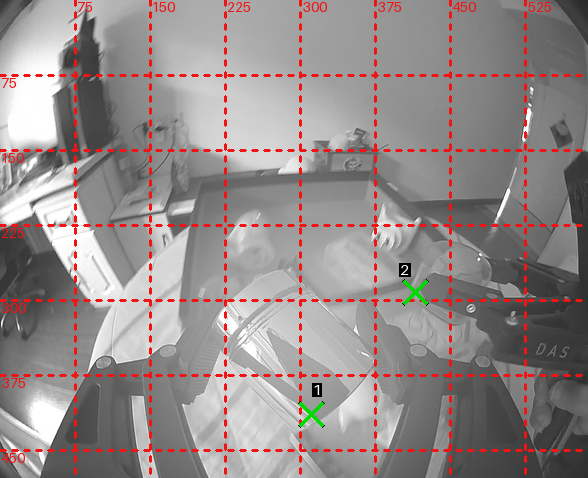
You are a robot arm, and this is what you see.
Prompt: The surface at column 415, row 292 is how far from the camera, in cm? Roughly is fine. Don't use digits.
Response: Fourteen centimetres.

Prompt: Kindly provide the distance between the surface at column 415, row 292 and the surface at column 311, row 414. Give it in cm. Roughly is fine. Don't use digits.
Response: Eleven centimetres.

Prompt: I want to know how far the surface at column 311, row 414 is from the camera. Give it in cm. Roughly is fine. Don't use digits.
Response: Seven centimetres.

